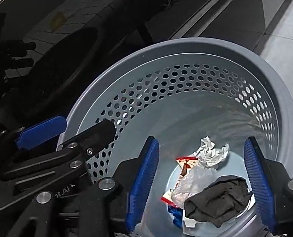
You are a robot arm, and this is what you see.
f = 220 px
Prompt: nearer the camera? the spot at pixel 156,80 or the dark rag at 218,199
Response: dark rag at 218,199

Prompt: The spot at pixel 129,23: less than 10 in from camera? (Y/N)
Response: N

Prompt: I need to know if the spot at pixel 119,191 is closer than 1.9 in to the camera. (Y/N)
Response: N

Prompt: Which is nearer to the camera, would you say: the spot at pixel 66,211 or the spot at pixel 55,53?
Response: spot at pixel 66,211

